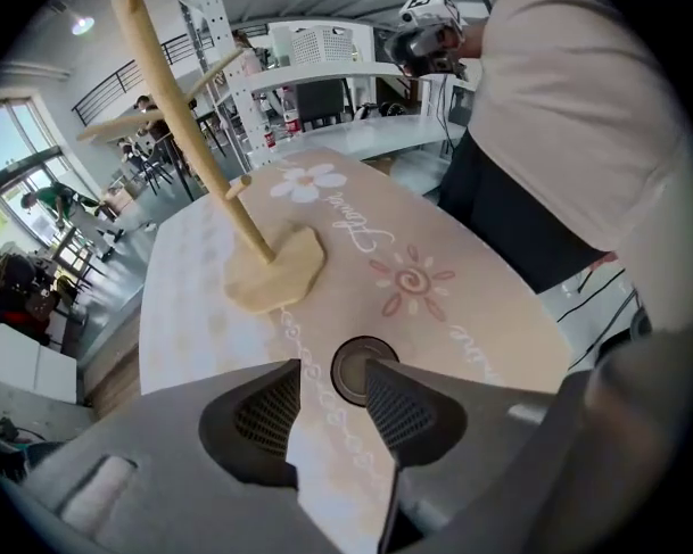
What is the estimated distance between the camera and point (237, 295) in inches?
8.52

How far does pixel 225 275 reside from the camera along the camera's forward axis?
0.233 metres

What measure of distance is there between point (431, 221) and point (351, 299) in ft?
0.661

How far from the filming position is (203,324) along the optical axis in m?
0.203

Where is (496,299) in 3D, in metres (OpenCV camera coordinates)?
(0.214, 0.032, 0.203)

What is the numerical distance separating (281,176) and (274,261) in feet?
0.981

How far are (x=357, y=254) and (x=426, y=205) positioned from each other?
17.8 cm

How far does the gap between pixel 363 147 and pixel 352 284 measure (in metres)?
0.827

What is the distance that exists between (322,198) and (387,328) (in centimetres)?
27.5

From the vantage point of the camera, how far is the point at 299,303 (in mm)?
216

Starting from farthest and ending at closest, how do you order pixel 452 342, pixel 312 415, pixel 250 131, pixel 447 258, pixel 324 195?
pixel 250 131
pixel 324 195
pixel 447 258
pixel 452 342
pixel 312 415

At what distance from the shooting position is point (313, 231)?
0.267 metres

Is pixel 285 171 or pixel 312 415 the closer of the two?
pixel 312 415

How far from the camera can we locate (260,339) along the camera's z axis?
0.634 feet

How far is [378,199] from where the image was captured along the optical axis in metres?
0.315

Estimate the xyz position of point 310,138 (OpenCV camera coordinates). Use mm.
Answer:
(-210, -845, 865)

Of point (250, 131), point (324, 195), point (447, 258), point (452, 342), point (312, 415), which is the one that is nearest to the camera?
point (312, 415)

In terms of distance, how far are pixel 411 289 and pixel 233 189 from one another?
22.9 centimetres

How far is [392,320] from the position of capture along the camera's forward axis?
0.199m

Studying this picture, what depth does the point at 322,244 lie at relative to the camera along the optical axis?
26.5 centimetres

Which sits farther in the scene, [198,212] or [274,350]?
[198,212]

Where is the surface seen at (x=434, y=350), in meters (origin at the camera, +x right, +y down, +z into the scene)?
(0.101, 0.084, 0.178)

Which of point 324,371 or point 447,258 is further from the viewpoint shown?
point 447,258
